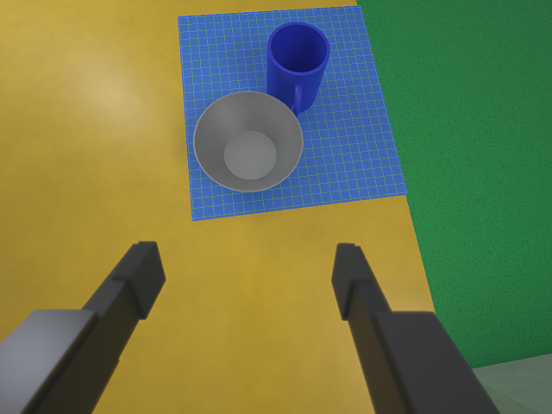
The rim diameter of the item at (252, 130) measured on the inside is 0.153 m.
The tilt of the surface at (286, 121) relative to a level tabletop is 59 deg.
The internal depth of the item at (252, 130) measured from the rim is 0.053 m.
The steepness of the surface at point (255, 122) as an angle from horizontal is 56 deg.
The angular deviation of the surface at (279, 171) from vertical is 33 deg.
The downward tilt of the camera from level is 77 deg.
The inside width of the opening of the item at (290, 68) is 0.080 m.
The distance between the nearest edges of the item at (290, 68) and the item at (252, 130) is 0.005 m.
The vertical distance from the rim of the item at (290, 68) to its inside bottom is 0.092 m.
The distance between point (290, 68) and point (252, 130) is 0.140 m.
